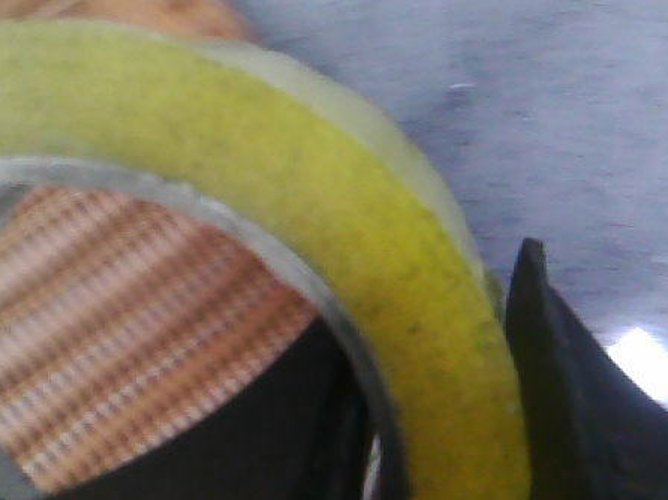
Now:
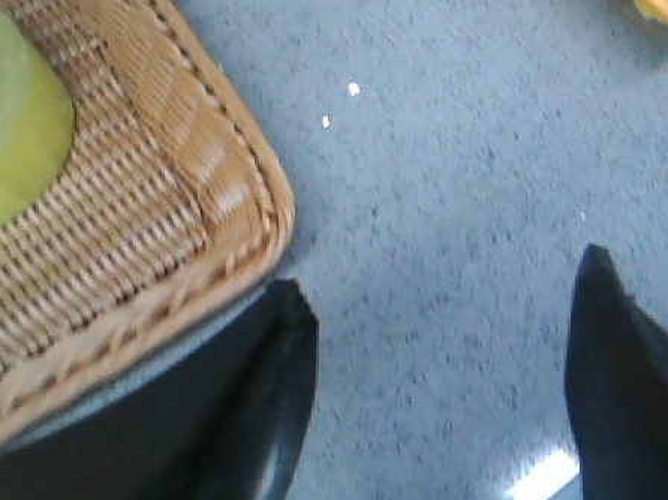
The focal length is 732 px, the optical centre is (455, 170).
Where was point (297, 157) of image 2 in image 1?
hidden
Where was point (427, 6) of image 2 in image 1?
[639, 48]
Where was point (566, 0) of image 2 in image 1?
out of view
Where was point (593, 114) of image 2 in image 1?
out of view
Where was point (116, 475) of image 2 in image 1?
on the gripper
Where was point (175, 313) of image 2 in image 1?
out of view
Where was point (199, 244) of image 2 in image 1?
hidden
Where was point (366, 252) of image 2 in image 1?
hidden
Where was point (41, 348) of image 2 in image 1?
out of view
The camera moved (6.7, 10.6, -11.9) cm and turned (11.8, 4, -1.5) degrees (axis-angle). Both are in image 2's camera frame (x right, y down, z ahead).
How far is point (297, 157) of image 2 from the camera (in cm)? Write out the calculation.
Match in image 1: hidden, so can't triangulate
Depth ≈ 37.6 cm
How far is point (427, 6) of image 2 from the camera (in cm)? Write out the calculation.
Match in image 1: (639, 48)
Lens distortion: small
With the camera's turn undone = (639, 48) rotated by (-11.8, -4, 1.5) degrees = (585, 205)
Shift in y = 205 - 6 = 199 px
Pixels from centre = 205 - 170 = 35 px
Depth = (focal length · move down - pixels from centre · move ahead) / shift = (732 · 10.6 - 35 · (-11.9)) / 199 = (7759.2 - (-416.5)) / 199 = 8175.7 / 199 = 41.1 cm
